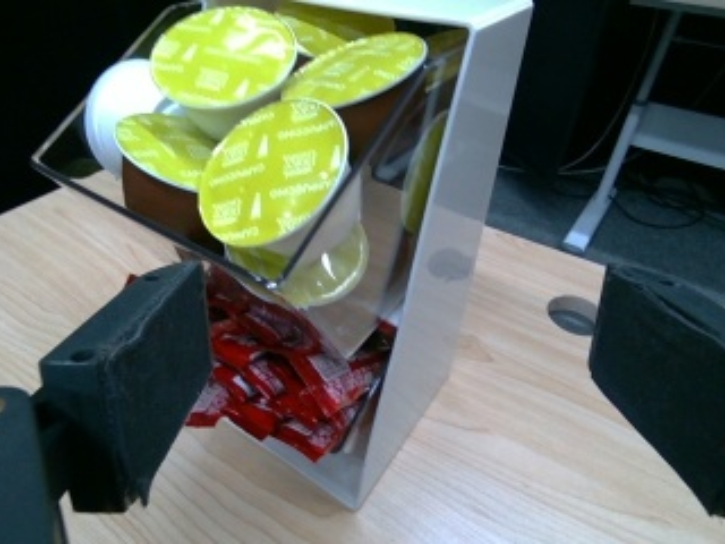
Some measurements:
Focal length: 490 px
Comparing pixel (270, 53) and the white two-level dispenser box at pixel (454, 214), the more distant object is the white two-level dispenser box at pixel (454, 214).
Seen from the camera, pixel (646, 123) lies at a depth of 1.569 metres.
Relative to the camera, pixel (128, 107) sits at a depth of 0.190 metres.
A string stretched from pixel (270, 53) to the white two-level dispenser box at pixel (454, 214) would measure 0.106 metres.
